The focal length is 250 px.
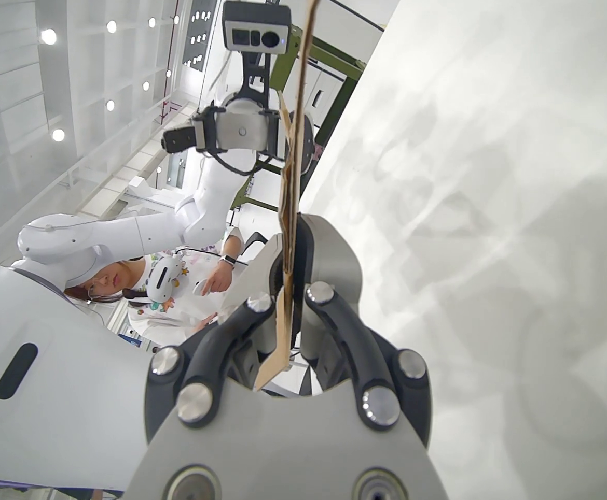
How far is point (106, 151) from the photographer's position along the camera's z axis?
15.657ft

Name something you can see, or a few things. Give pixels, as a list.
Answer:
- cardboard (290, 186)

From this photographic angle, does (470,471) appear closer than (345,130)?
Yes

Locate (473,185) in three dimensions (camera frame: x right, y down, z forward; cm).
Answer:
(14.9, -5.7, 20.8)

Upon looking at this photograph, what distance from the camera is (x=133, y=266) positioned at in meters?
0.85

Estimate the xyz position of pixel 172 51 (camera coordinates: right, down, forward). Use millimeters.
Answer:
(-3105, -4676, 5131)

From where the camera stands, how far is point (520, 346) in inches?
6.11

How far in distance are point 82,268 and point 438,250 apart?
0.62 metres

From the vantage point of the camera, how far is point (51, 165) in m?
3.81

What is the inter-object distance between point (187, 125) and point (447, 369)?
31.4 cm

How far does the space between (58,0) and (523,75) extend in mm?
5511

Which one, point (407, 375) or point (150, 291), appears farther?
point (150, 291)

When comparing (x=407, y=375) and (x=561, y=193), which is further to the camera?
(x=561, y=193)

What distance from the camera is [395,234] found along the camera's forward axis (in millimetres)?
297

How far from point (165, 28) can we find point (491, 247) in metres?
7.39

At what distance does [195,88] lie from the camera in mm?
5621

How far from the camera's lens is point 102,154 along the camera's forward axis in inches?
186.68

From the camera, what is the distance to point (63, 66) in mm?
3200
